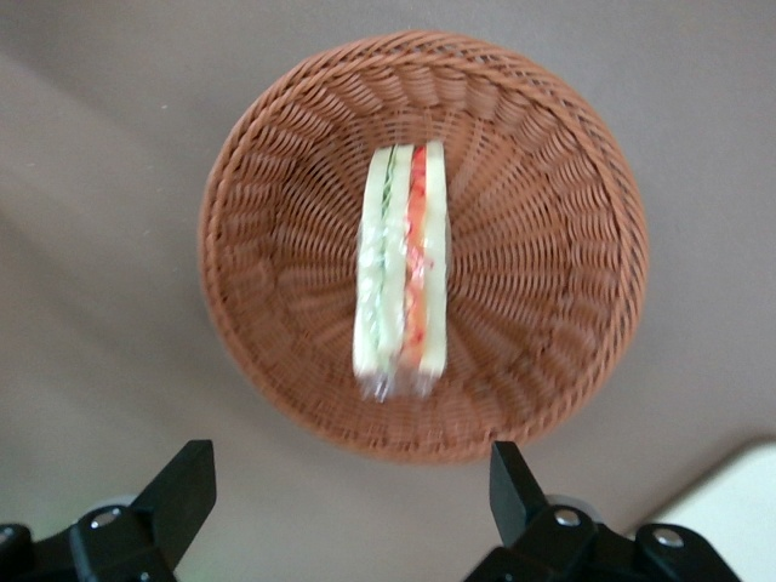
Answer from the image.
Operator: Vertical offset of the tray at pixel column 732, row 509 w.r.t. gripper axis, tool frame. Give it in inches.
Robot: Down: 6.5 inches
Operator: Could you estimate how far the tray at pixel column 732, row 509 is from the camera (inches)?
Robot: 15.7 inches
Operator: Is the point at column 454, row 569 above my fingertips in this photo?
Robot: No
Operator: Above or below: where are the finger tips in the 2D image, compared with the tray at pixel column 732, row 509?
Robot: Above
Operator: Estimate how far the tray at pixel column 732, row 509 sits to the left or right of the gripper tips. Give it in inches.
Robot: Right: 11.9 inches
